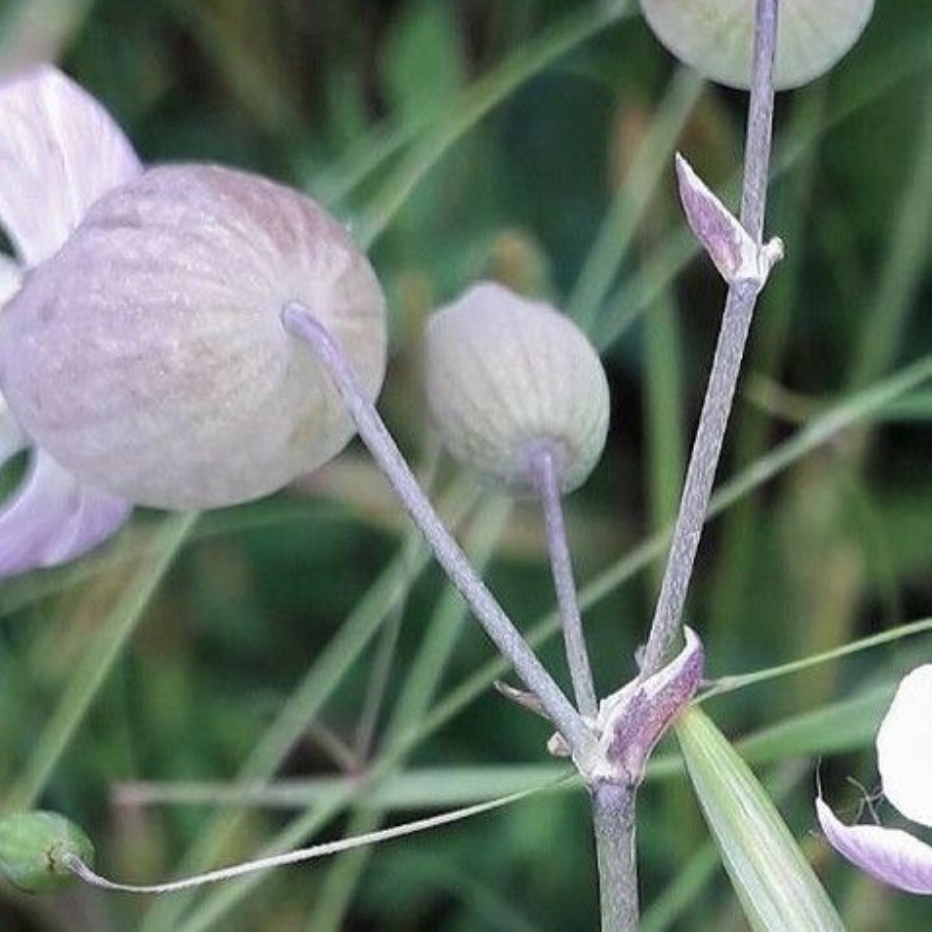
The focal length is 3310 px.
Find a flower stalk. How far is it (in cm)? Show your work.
Location: (442, 536)
Edge pixels: (290, 301), (594, 766)
Apparent span = √((594 - 290)² + (766 - 301)²) = 556 px
Physical span ≈ 1.7 cm
Depth = focal length × physical span / apparent span = 3310 × 1.7 / 556 = 10.1 cm
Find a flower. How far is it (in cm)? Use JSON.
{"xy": [69, 333], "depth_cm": 10.7}
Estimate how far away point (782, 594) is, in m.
0.16
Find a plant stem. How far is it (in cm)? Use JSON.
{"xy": [725, 335], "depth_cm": 10.0}
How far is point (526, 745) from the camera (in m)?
0.16
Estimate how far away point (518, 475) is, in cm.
11.1
